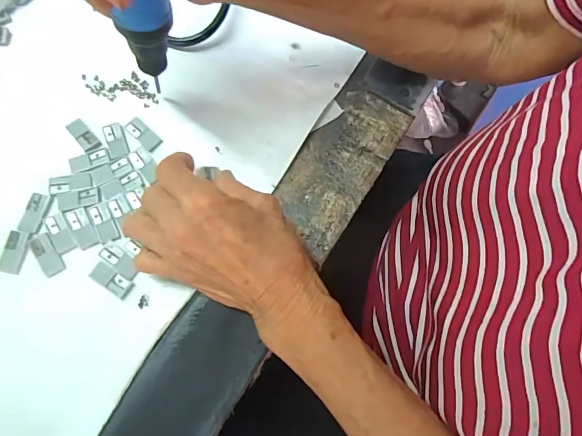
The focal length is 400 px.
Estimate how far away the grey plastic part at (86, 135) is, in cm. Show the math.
Endpoints: (72, 121), (95, 149)
Actual span: about 2.6 cm
Span in the image = sqrt((95 - 72)^2 + (149 - 121)^2) = 36 px
Depth = focal length * actual span / span in the image = 400 * 2.6 / 36 = 28.9 cm
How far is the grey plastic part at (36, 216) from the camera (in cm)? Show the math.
Endpoints: (43, 194), (26, 232)
Actual span: about 2.8 cm
Span in the image = sqrt((43 - 26)^2 + (232 - 194)^2) = 42 px
Depth = focal length * actual span / span in the image = 400 * 2.8 / 42 = 26.7 cm
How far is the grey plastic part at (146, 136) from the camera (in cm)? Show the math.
Endpoints: (129, 121), (156, 148)
Actual span: about 2.8 cm
Span in the image = sqrt((156 - 129)^2 + (148 - 121)^2) = 38 px
Depth = focal length * actual span / span in the image = 400 * 2.8 / 38 = 29.5 cm
